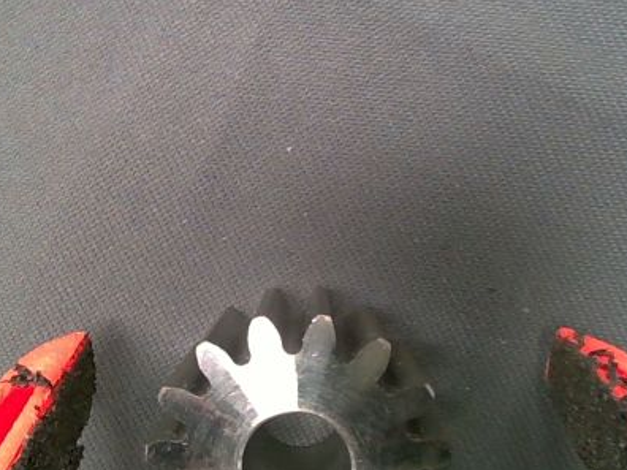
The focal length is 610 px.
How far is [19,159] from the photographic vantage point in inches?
4.05

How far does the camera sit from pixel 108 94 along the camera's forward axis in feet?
0.33

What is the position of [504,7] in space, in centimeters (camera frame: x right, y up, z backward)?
(3.2, 3.9, -10.2)

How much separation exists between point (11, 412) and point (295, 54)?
2.72 inches

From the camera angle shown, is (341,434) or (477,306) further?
(477,306)

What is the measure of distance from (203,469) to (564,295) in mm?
66

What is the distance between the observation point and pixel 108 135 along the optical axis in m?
0.10

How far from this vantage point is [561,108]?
10.4cm

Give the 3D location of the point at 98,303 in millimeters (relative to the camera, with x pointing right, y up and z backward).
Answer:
(-38, -12, -106)

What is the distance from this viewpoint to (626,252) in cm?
10.7

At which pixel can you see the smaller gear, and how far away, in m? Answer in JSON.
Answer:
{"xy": [301, 462], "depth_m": 0.099}

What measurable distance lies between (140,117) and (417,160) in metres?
0.05

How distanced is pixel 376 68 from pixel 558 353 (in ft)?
0.18

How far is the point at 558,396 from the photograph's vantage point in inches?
4.13

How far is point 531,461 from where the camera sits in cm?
11.0

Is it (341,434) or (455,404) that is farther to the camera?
(455,404)

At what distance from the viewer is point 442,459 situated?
0.280 ft
